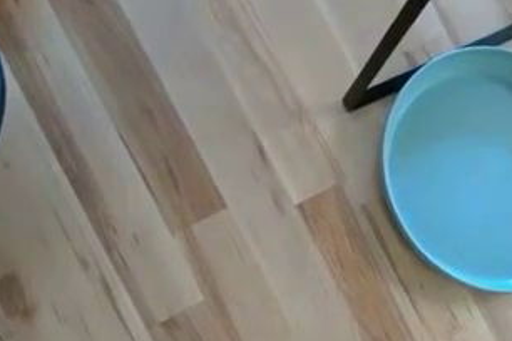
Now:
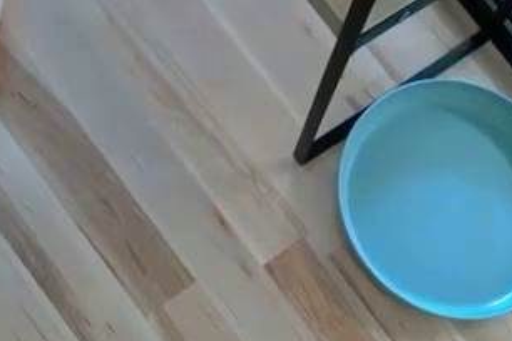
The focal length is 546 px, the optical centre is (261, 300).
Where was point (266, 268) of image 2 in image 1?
[299, 207]
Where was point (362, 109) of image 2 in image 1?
[417, 66]
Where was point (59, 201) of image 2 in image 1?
[102, 103]
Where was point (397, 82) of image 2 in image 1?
[456, 45]
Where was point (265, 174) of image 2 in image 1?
[311, 114]
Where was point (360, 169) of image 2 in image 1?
[407, 126]
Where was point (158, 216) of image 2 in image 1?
[199, 136]
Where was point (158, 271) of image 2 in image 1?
[191, 191]
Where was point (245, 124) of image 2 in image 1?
[299, 59]
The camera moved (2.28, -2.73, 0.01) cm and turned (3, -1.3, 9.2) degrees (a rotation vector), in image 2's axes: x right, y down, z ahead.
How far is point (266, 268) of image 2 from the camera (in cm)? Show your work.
In image 1: (299, 207)
Lens distortion: small
Without the rotation = (299, 207) rotated by (-3, 1.3, -9.2) degrees = (298, 230)
Parallax in y = 230 - 268 = -38 px
Pixels from centre = 230 - 300 = -70 px
Depth = (focal length * move down - pixels from centre * move ahead) / parallax = (546 * (-2.73) - (-70) * 0.01) / (-38) = (-1490.58 - (-0.7)) / (-38) = -1489.88 / (-38) = 39.2 cm
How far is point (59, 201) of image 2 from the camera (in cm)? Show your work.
In image 1: (102, 103)
Lens distortion: small
Without the rotation = (102, 103) rotated by (-3, 1.3, -9.2) degrees = (91, 162)
Parallax in y = 162 - 201 = -39 px
Pixels from centre = 162 - 300 = -138 px
Depth = (focal length * move down - pixels from centre * move ahead) / parallax = (546 * (-2.73) - (-138) * 0.01) / (-39) = (-1490.58 - (-1.38)) / (-39) = -1489.2 / (-39) = 38.2 cm
